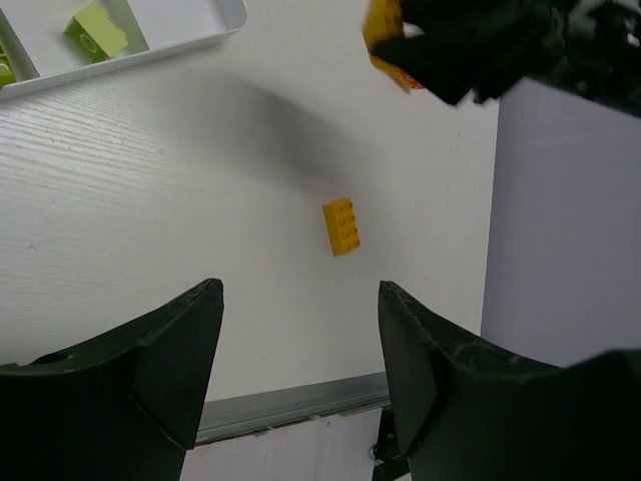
> Wedging a spacer between the lime green lego at pixel (92, 30) and the orange lego at pixel (339, 212), should it be placed just left or right of the orange lego at pixel (339, 212) in the image?
left
> In a depth map from this camera where larger values mean farther, would the orange lego at pixel (339, 212) have a smaller value than the lime green lego at pixel (92, 30)?
no
> If the two objects were actually the same size, which would look bigger in the image, the lime green lego at pixel (92, 30) or the orange lego at pixel (339, 212)?
the lime green lego
> Hooking the white tray at pixel (161, 27) and towing it rightward across the picture would take it which way, toward the centre or away from the centre?
toward the centre
> Suppose an object were set at the exact midpoint of the orange lego at pixel (339, 212) and the lime green lego at pixel (92, 30). Would it show up left of the orange lego at pixel (339, 212) in the image?
yes
> If this image were a map with north pointing down, which of the orange lego at pixel (339, 212) or the lime green lego at pixel (92, 30) would lie further north?
the orange lego
